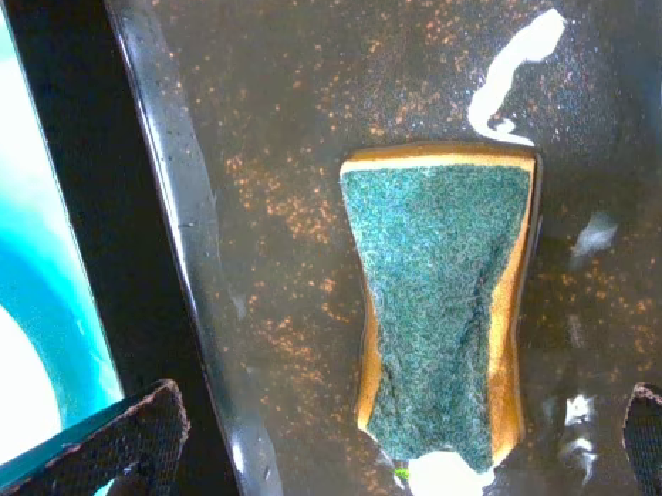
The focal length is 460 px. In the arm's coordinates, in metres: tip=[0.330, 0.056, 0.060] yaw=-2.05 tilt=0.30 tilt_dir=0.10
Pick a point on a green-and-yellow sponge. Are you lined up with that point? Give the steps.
Green-and-yellow sponge: pixel (441, 311)
Where the gripper would land: (423, 341)
Offset right in the picture ~ 0.004 m
Offset up in the picture ~ 0.009 m
Picture right, in the arm's axes = (cos(yaw), sin(yaw)) = (cos(-2.05), sin(-2.05)) = (-0.461, -0.887)
Picture up, in the arm's axes = (-sin(yaw), cos(yaw)) = (0.887, -0.461)
Move = offset right * picture right + offset up * picture up = 0.004 * (-0.461, -0.887) + 0.009 * (0.887, -0.461) = (0.006, -0.008) m
Goal = tip + move = (0.330, 0.056) + (0.006, -0.008) = (0.336, 0.048) m
Length of the move = sqrt(0.006**2 + (-0.008)**2) = 0.010 m
Lined up (within 0.02 m)? 0.010 < 0.02, so yes
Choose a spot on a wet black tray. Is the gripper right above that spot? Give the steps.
Wet black tray: pixel (236, 127)
Where the gripper would land: (423, 341)
Offset right in the picture ~ -0.069 m
Offset up in the picture ~ 0.060 m
Picture right, in the arm's axes = (cos(yaw), sin(yaw)) = (cos(-2.05), sin(-2.05)) = (-0.461, -0.887)
Picture up, in the arm's axes = (-sin(yaw), cos(yaw)) = (0.887, -0.461)
Move = offset right * picture right + offset up * picture up = -0.069 * (-0.461, -0.887) + 0.060 * (0.887, -0.461) = (0.085, 0.034) m
Goal = tip + move = (0.330, 0.056) + (0.085, 0.034) = (0.415, 0.090) m
Length of the move = sqrt(0.085**2 + 0.034**2) = 0.092 m
Lined up (within 0.02 m)? 0.092 >= 0.02, so no
